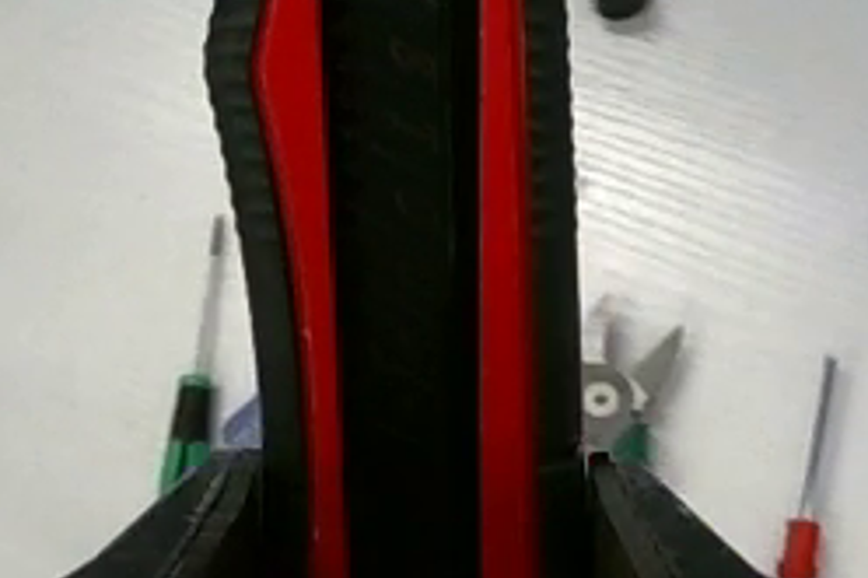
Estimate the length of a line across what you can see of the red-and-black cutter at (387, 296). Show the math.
Physical size ~ 2.9 cm
Edge pixels: (254, 301), (576, 291)
Apparent size = sqrt((576 - 254)**2 + (301 - 291)**2) = 322 px
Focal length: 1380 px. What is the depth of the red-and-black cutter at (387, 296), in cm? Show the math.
Distance = focal length * physical size / apparent size = 1380 * 2.9 / 322 = 12.4 cm
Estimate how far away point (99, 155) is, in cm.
43.3
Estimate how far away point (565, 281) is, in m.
0.13
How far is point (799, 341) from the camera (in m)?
0.37
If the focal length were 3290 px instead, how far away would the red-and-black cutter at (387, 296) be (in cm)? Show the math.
Distance = focal length * physical size / apparent size = 3290 * 2.9 / 322 = 29.6 cm
